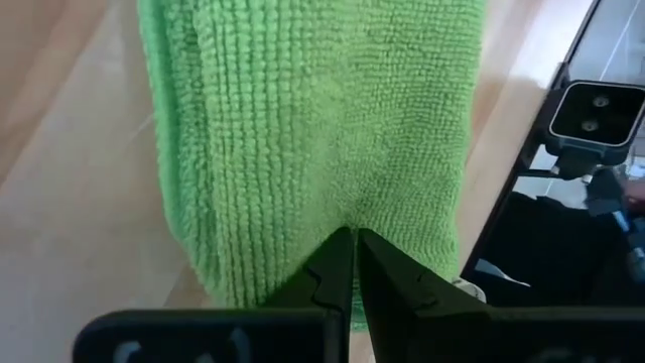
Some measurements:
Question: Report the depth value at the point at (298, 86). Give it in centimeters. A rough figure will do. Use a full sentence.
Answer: The range from the camera to the point at (298, 86) is 8 centimeters.

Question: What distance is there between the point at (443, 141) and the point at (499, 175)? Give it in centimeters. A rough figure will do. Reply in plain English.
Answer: Straight-line distance, the point at (443, 141) to the point at (499, 175): 12 centimeters.

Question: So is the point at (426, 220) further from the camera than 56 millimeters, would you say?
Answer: yes

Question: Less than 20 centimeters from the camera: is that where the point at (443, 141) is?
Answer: yes

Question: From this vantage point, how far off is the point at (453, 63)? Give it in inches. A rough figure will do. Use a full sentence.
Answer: The camera sees the point at (453, 63) at a depth of 5 inches.

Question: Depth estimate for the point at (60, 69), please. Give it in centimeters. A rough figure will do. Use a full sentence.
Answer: The depth of the point at (60, 69) is 6 centimeters.

